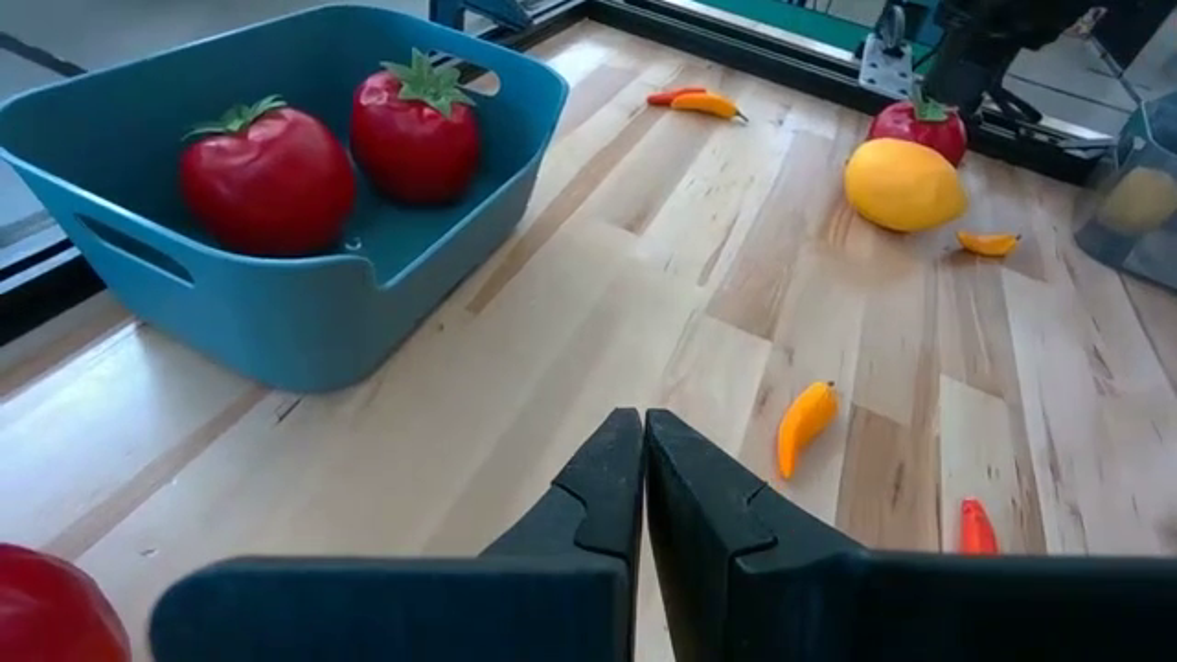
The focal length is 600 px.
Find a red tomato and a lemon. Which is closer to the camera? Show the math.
Red tomato: pixel (267, 177), depth ≈ 23.8 cm
Lemon: pixel (905, 192), depth ≈ 38.4 cm
Comparison: 23.8 < 38.4
Closer: red tomato
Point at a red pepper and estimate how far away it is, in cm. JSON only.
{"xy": [659, 100], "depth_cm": 49.5}
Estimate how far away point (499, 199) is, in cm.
27.3
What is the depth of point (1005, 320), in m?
0.362
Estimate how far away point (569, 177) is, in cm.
39.0
